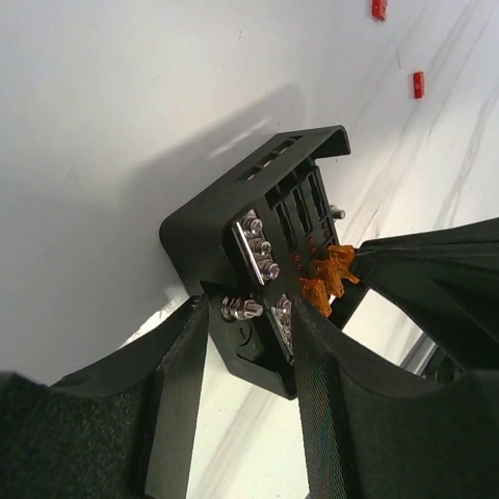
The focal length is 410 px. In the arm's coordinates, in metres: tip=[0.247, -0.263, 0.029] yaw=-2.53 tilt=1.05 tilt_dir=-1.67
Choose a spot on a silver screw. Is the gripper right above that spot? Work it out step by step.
Silver screw: at (262, 246)
Going straight down, the gripper lands at: (232, 300)
Error right in the picture ≈ 0.007 m
Error up in the picture ≈ 0.020 m
Picture right, in the arm's axes = (cos(yaw), sin(yaw)) = (cos(-2.53), sin(-2.53)) = (-0.819, -0.574)
Picture up, in the arm's axes = (-sin(yaw), cos(yaw)) = (0.574, -0.819)
Move = error right × picture right + error up × picture up = 0.007 × (-0.819, -0.574) + 0.020 × (0.574, -0.819) = (0.006, -0.020) m
Goal = tip + move = (0.247, -0.263) + (0.006, -0.020) = (0.253, -0.283) m
Length of the move = √(0.006² + (-0.020)²) = 0.021 m
Lined up (within 0.02 m)? 0.021 ≥ 0.02, so no
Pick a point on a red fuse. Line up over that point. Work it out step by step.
Red fuse: at (419, 77)
Going straight down, the gripper lands at: (232, 300)
Error right in the picture ≈ 0.214 m
Error up in the picture ≈ 0.121 m
Picture right, in the arm's axes = (cos(yaw), sin(yaw)) = (cos(-2.53), sin(-2.53)) = (-0.819, -0.574)
Picture up, in the arm's axes = (-sin(yaw), cos(yaw)) = (0.574, -0.819)
Move = error right × picture right + error up × picture up = 0.214 × (-0.819, -0.574) + 0.121 × (0.574, -0.819) = (-0.106, -0.222) m
Goal = tip + move = (0.247, -0.263) + (-0.106, -0.222) = (0.141, -0.485) m
Length of the move = √((-0.106)² + (-0.222)²) = 0.246 m
Lined up already (within 0.02 m)? 0.246 ≥ 0.02, so no
